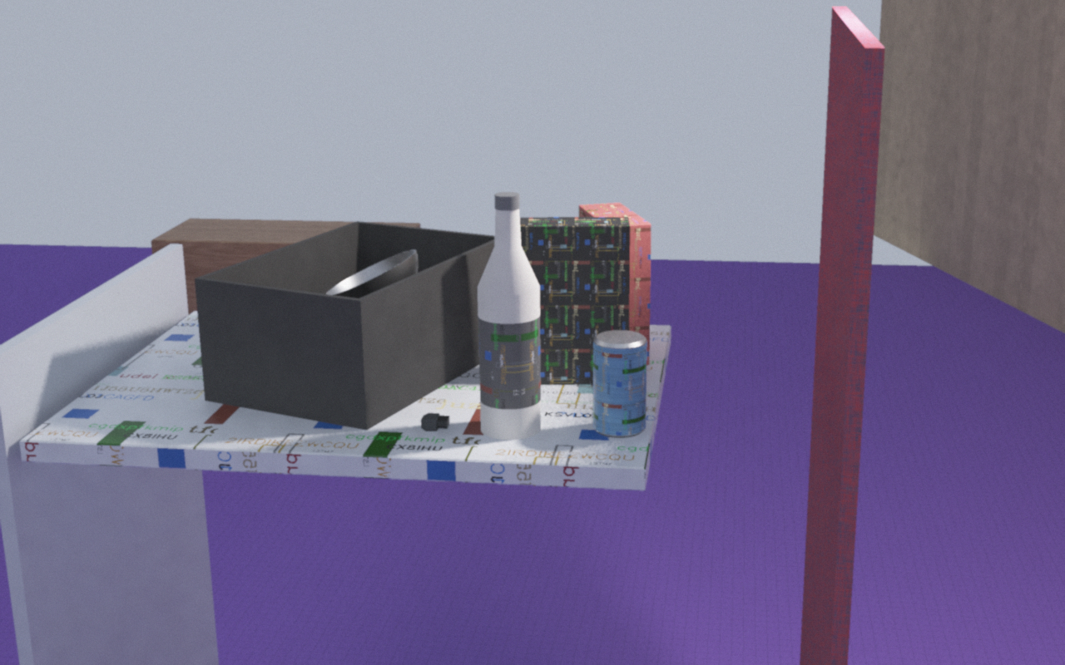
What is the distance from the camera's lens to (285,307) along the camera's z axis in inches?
70.16

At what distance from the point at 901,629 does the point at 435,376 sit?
1.708m

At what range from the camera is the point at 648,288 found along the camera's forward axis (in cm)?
197.7

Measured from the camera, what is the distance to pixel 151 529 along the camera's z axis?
220.4 cm

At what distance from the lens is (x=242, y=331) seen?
1826 mm

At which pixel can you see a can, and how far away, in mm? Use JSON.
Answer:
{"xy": [619, 383], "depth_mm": 1714}

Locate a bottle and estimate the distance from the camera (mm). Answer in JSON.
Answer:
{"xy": [509, 332], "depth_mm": 1697}

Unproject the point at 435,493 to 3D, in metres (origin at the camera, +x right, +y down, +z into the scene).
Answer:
(-0.272, 0.453, 3.949)

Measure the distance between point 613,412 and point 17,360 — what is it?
0.754 meters

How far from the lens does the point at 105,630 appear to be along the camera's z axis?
2049mm

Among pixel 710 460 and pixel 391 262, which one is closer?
pixel 391 262

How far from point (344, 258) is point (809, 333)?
3501 millimetres

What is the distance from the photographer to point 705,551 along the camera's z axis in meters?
3.575

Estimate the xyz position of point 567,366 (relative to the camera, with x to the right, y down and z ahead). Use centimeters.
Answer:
(4.7, 4.7, 192.6)

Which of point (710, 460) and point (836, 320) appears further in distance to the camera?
point (710, 460)

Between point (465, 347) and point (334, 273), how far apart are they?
0.873ft

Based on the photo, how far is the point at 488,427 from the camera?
1.744 metres

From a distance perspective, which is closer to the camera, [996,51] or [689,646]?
[689,646]

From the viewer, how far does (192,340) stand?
7.064 ft
